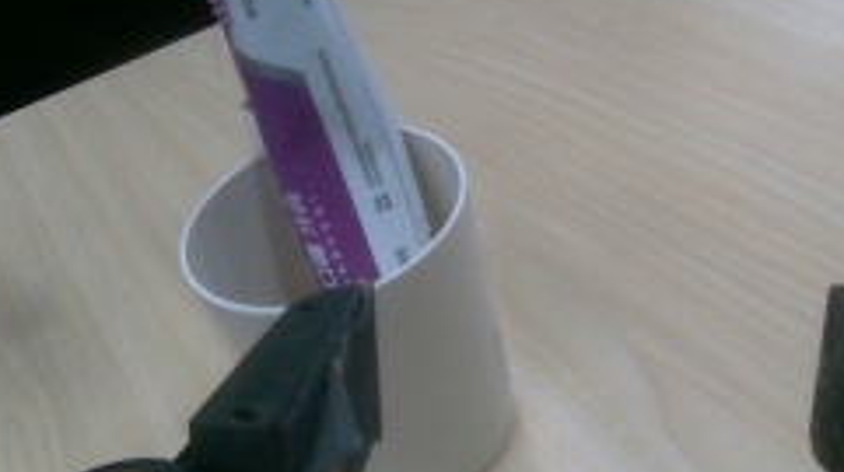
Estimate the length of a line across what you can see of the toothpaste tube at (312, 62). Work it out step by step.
Real size ≈ 3.1 cm
Endpoints: (245, 88), (357, 46)
Size in pixels = √((357 - 245)² + (88 - 46)²) = 120 px
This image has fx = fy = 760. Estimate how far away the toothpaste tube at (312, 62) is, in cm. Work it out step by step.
Distance = focal length · real size / size in pixels = 760 · 3.1 / 120 = 19.6 cm
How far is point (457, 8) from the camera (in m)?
0.495
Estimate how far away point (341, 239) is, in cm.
21.0
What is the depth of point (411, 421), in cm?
20.7
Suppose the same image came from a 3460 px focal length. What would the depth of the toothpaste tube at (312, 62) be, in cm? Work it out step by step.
Distance = focal length · real size / size in pixels = 3460 · 3.1 / 120 = 89.4 cm
